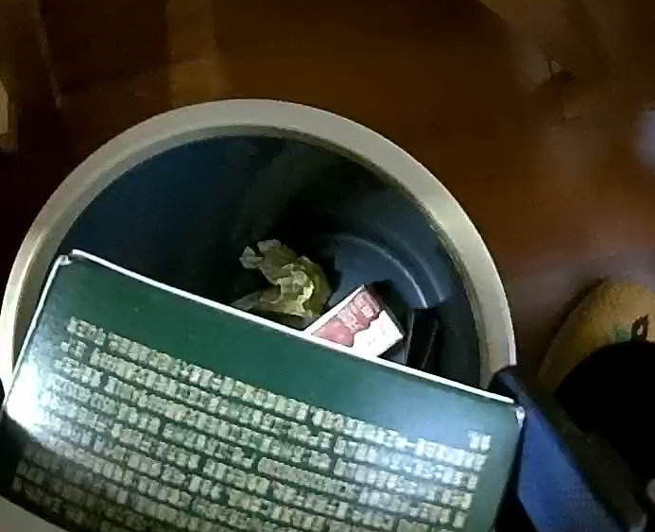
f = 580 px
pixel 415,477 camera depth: 9.2 centimetres
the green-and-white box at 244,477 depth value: 9.0 centimetres
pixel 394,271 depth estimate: 46.6 centimetres
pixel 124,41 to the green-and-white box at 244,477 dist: 54.7 centimetres
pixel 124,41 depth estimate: 53.0 centimetres
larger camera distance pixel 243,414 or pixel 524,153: pixel 524,153
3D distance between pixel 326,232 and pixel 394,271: 6.4 centimetres
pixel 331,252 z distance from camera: 47.2 centimetres
